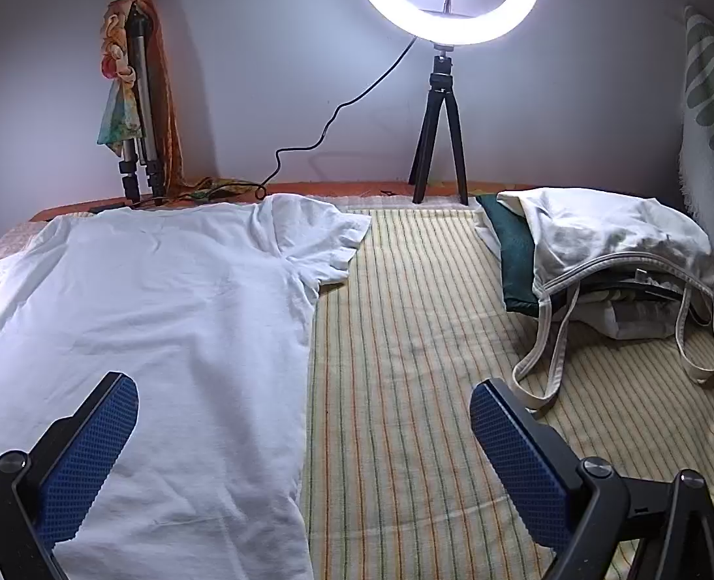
Estimate the distance between the camera and the striped cloth at x=429, y=375. Measure in centimeters. Write "not visible" for anything that's not in the picture.
=> 29.2 cm.
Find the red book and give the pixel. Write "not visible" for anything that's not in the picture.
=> not visible
How far does the camera sit from the tripod at x=442, y=83, in centimeters? Write "not visible" for anything that's not in the picture.
=> 49.7 cm.
What distance is point x=209, y=12 from the camera at, in centimeters?
=> 46.5 cm.
Find the real distance, not the image one, between point x=550, y=21 and point x=359, y=72. Measure in centimeters.
=> 33.7 cm.
